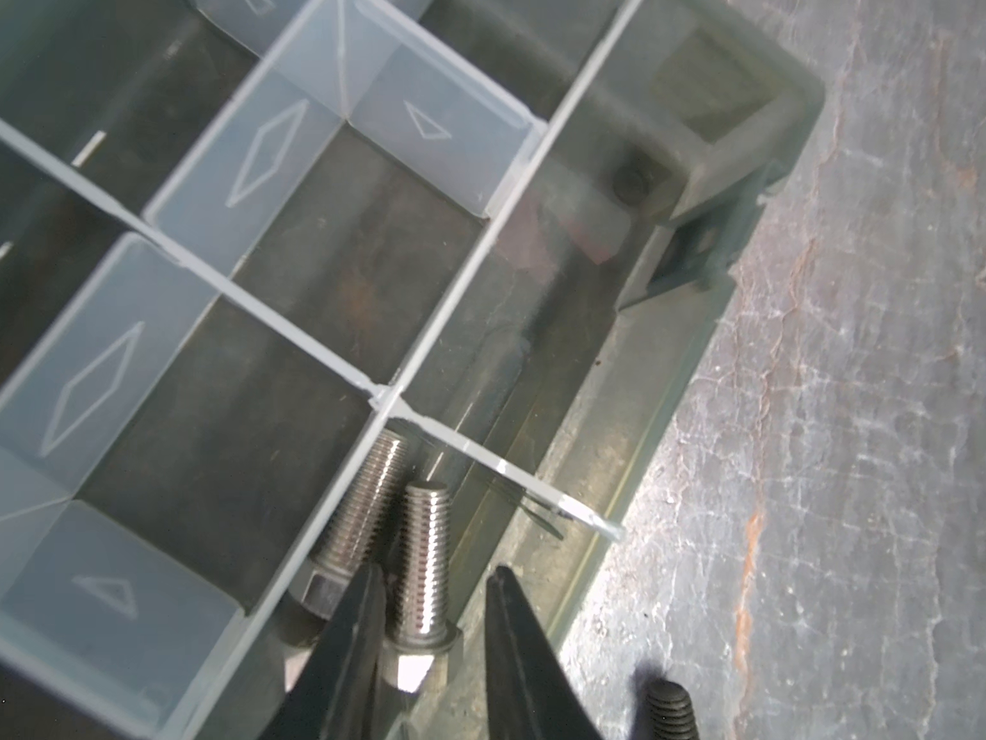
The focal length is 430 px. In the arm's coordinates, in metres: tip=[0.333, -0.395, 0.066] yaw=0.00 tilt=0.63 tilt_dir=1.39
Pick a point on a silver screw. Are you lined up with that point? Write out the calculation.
Silver screw: at (420, 557)
Where the gripper would land if lowered vertically: (413, 554)
Error right in the image ~ 0.002 m
Error up in the image ~ -0.001 m
Image right, in the arm's axes = (cos(yaw), sin(yaw)) = (cos(0.00), sin(0.00)) = (1.000, 0.000)
Image up, in the arm's axes = (-sin(yaw), cos(yaw)) = (0.000, 1.000)
Move = error right * image right + error up * image up = 0.002 * (1.000, 0.000) + (-0.001) * (0.000, 1.000) = (0.002, -0.001) m
New position = tip + move = (0.333, -0.395) + (0.002, -0.001) = (0.335, -0.396) m
Length of the move = sqrt(0.002**2 + (-0.001)**2) = 0.002 m
Lined up (within 0.02 m)? 0.002 < 0.02, so yes
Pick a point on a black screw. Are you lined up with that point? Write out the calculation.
Black screw: at (670, 710)
Where the gripper would land if lowered vertically: (413, 554)
Error right in the image ~ 0.086 m
Error up in the image ~ -0.052 m
Image right, in the arm's axes = (cos(yaw), sin(yaw)) = (cos(0.00), sin(0.00)) = (1.000, 0.000)
Image up, in the arm's axes = (-sin(yaw), cos(yaw)) = (0.000, 1.000)
Move = error right * image right + error up * image up = 0.086 * (1.000, 0.000) + (-0.052) * (0.000, 1.000) = (0.086, -0.052) m
New position = tip + move = (0.333, -0.395) + (0.086, -0.052) = (0.419, -0.447) m
Length of the move = sqrt(0.086**2 + (-0.052)**2) = 0.100 m
Lined up (within 0.02 m)? 0.100 >= 0.02, so no
